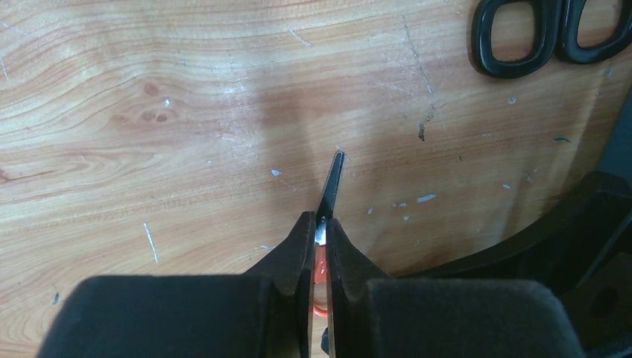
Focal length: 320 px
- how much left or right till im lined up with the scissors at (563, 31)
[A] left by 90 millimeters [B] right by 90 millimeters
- [B] right by 90 millimeters
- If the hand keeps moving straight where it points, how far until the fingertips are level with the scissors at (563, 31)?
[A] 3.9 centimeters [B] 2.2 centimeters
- [A] 3.9 centimeters
